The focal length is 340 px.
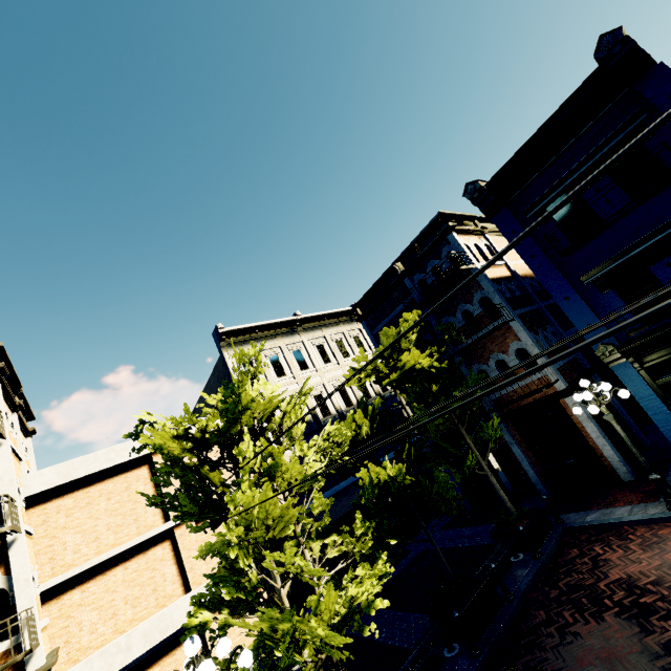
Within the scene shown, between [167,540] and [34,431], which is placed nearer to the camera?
[167,540]

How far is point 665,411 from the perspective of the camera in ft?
32.8

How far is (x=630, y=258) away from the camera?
1027 cm

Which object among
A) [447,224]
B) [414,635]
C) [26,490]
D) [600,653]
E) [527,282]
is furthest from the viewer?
[527,282]

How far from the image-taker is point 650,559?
7.63 m

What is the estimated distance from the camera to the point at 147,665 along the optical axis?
402 inches

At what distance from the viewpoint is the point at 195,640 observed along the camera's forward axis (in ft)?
16.5

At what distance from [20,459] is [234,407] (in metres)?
9.97

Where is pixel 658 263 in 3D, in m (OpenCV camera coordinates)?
(9.42, -2.09, 9.77)

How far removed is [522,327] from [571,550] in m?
7.28

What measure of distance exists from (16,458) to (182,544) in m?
6.13

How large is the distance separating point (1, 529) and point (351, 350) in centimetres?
1767

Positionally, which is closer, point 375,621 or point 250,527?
point 250,527

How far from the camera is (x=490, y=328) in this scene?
13938 mm

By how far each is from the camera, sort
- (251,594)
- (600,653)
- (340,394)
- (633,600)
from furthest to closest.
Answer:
(340,394), (633,600), (600,653), (251,594)

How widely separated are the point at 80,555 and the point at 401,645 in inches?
400

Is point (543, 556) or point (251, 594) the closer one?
point (251, 594)

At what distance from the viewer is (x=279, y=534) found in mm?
6582

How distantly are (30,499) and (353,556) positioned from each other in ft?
35.1

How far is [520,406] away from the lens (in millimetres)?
13523

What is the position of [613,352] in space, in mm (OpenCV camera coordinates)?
(8712, 541, 10500)

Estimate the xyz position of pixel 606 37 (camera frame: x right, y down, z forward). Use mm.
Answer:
(7365, -8106, 9117)

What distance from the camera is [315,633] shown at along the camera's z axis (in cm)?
569
